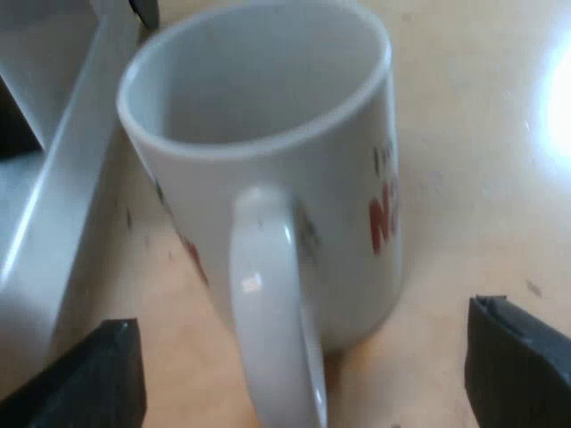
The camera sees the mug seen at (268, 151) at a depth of 13.7 cm.
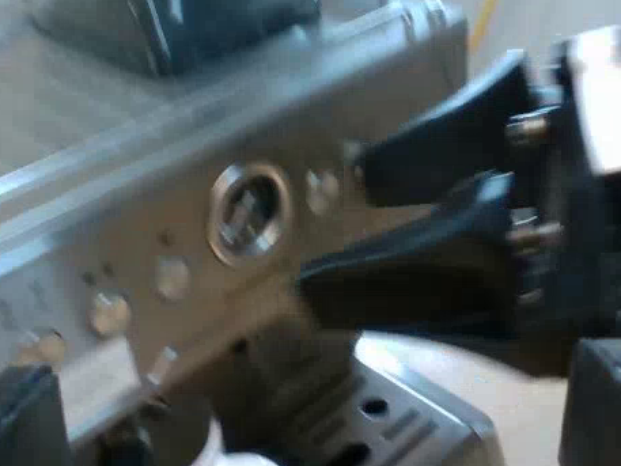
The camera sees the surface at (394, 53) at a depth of 38.3 cm.
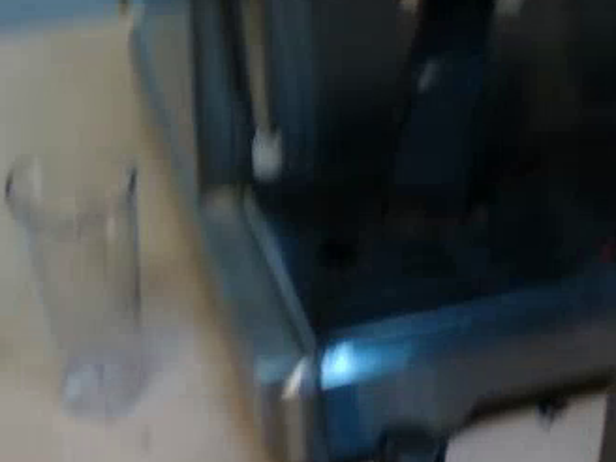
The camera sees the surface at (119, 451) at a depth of 48.0 cm.
